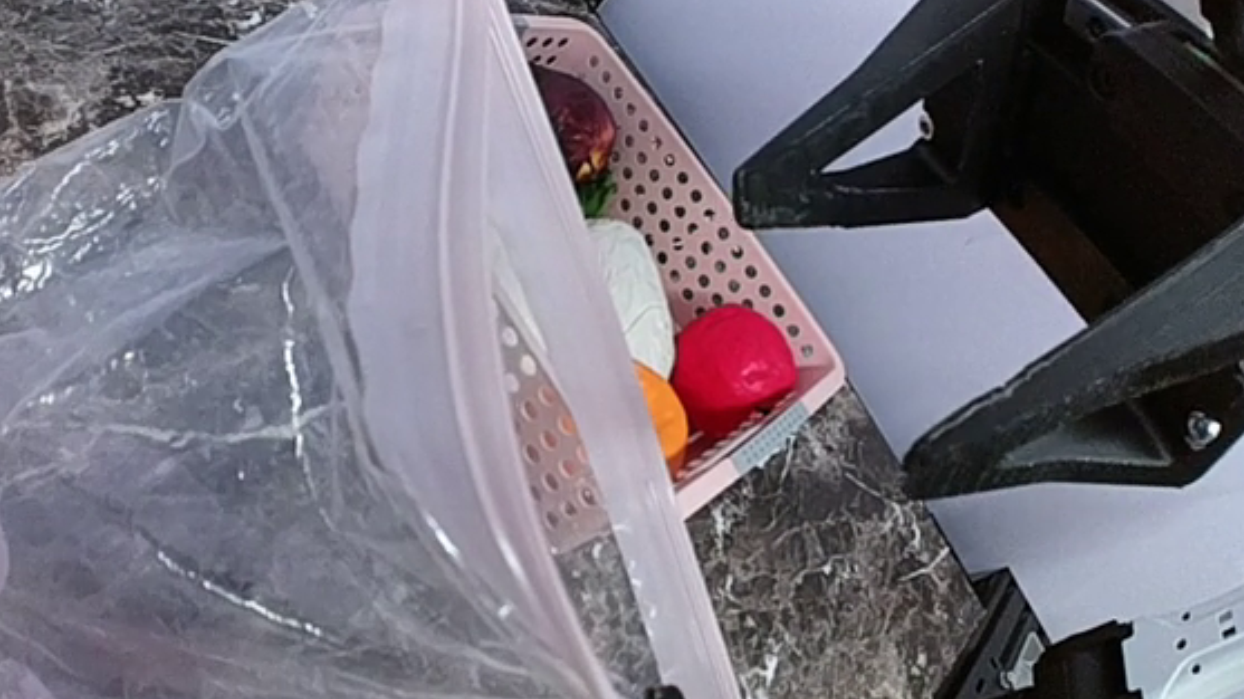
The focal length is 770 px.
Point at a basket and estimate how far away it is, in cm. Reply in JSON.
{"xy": [711, 262], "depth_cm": 48.5}
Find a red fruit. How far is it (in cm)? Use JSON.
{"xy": [735, 369], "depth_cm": 41.7}
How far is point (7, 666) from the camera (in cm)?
18.6
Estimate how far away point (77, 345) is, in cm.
26.1
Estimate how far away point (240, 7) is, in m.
0.426
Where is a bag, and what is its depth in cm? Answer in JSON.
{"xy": [253, 597], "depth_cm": 25.8}
